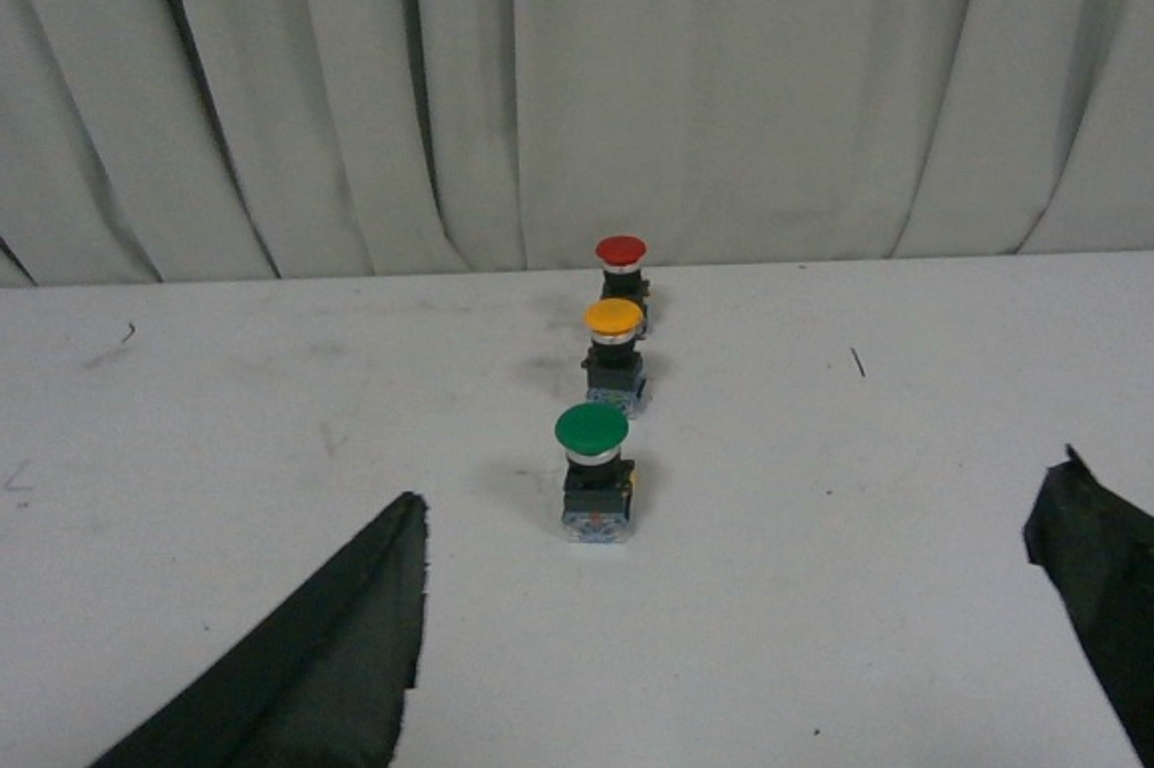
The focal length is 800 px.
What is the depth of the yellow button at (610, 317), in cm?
50.0
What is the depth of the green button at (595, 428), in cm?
40.6
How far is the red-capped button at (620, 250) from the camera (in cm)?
57.6
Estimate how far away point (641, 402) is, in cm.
54.5
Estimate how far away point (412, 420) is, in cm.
53.4
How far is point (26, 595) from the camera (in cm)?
41.5
